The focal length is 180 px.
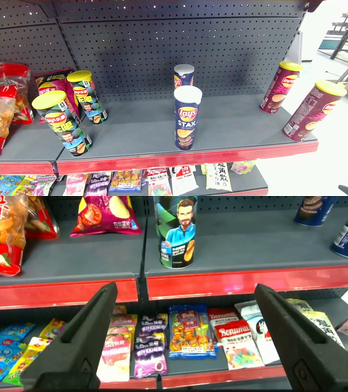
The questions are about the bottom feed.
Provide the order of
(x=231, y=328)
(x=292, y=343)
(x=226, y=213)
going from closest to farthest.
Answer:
(x=292, y=343), (x=226, y=213), (x=231, y=328)

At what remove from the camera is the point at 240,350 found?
61.9cm

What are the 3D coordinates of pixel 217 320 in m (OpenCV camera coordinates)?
(0.172, 0.090, 0.706)

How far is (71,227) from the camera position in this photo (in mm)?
465

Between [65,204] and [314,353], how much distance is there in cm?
61.3

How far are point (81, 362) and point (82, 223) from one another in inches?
16.54

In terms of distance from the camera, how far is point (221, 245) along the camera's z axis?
367 mm

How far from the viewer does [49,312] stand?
0.730 metres

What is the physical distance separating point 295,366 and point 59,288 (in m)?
0.332

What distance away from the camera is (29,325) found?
0.721 metres

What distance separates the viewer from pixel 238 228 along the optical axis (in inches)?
17.24

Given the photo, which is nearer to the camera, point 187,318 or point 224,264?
point 224,264

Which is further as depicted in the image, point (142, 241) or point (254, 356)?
point (254, 356)

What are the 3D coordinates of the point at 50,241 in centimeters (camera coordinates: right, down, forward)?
(-29.5, -13.4, 41.5)

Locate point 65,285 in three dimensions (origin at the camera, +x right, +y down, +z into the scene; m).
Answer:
(-0.183, -0.021, 0.294)

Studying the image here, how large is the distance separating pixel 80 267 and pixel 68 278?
0.034 m

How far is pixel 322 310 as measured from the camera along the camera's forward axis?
0.783 m

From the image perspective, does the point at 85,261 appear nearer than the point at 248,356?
Yes

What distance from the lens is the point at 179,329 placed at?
0.667 metres

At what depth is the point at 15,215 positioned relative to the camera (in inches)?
13.70

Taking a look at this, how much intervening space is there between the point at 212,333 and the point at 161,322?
0.202m

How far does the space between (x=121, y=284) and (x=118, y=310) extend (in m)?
0.489

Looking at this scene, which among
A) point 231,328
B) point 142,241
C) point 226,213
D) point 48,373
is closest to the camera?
point 48,373
